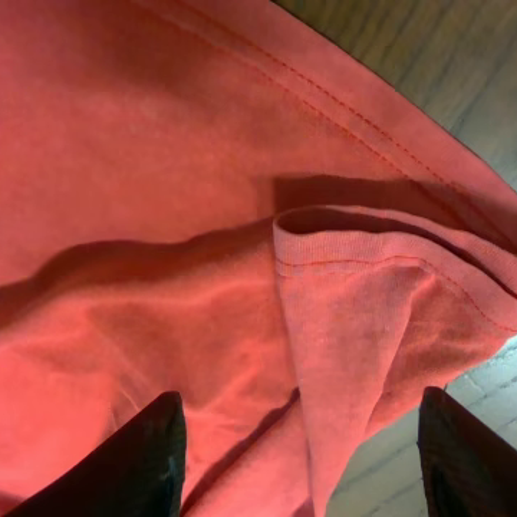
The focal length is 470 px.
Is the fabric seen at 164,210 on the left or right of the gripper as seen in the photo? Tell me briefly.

Looks like left.

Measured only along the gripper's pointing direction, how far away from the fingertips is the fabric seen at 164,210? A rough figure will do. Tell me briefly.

3 inches ahead.

